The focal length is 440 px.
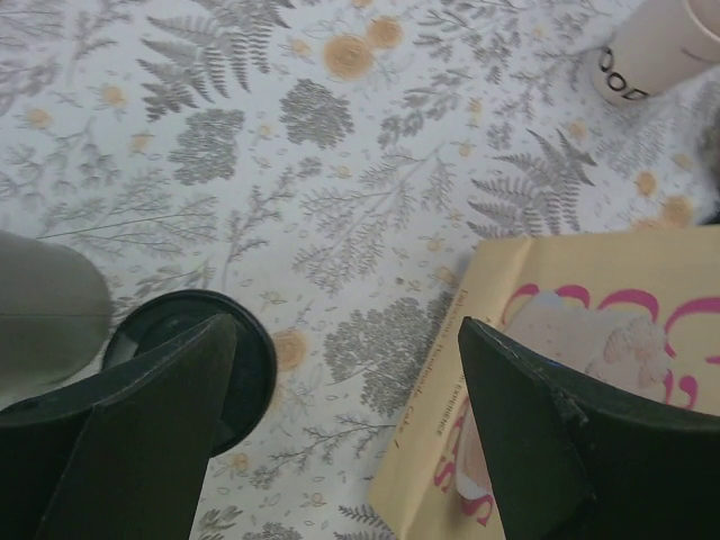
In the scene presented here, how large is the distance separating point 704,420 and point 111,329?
354 millimetres

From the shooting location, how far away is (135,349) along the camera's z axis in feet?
0.728

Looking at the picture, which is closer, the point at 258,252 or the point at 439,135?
the point at 258,252

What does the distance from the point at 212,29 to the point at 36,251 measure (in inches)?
8.88

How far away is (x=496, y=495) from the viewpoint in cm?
11.4

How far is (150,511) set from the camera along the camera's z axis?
0.291 feet

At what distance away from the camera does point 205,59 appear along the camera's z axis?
1.179 feet

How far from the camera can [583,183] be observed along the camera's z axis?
1.282ft

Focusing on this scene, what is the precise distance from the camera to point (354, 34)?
1.238ft

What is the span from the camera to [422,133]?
37.6 centimetres

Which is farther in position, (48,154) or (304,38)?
(304,38)

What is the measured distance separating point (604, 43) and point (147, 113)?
412mm

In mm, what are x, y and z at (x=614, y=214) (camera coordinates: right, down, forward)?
(236, -54, 392)

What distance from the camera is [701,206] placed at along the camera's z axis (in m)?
0.403

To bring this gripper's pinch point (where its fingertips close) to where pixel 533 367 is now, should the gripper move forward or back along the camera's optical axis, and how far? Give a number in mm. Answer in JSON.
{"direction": "back", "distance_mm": 51}

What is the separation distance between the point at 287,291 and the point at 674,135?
0.384 meters

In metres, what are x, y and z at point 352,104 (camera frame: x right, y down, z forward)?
(0.001, -0.143, 0.371)

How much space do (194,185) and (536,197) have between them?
0.946ft

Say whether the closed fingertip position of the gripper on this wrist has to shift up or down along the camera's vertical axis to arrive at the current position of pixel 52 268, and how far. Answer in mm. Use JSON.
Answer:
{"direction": "up", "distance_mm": 22}

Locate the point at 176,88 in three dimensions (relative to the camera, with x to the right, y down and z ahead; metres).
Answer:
(-0.142, -0.150, 0.354)

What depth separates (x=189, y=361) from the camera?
0.109 metres

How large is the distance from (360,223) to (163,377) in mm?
280

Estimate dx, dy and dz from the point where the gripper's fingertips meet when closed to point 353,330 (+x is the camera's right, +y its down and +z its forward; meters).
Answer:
(0.003, 0.027, 0.204)

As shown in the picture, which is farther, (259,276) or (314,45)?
(314,45)

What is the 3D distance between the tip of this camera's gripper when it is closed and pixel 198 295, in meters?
0.117
